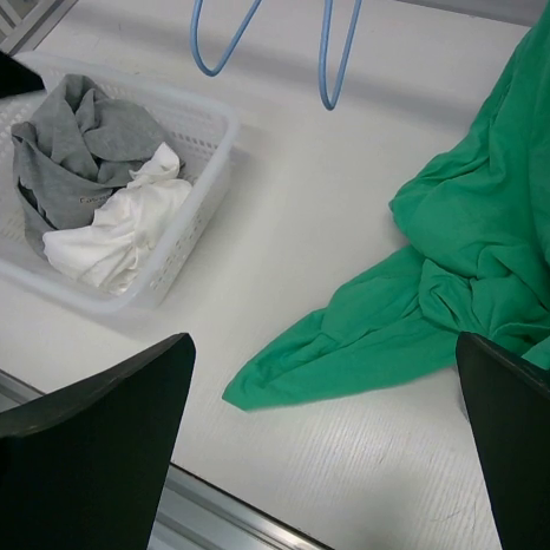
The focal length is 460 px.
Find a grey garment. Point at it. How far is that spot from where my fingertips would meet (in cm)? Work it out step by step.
Where the fingertips would meet: pixel (322, 343), depth ≈ 14.9 cm
Grey garment: pixel (78, 148), depth ≈ 49.7 cm
Ahead = object depth - fingertip depth = 49.7 - 14.9 = 34.8 cm
Right of the fingertips ≈ -26.9 cm
Down from the fingertips ≈ -17.1 cm
Total distance = sqrt(ahead^2 + right^2 + down^2) = sqrt(34.8^2 + (-26.9)^2 + (-17.1)^2) = 47.2 cm
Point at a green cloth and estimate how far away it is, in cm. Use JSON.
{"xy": [547, 227], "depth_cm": 40.0}
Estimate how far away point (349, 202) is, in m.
0.562
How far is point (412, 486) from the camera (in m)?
0.431
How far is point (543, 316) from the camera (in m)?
0.400
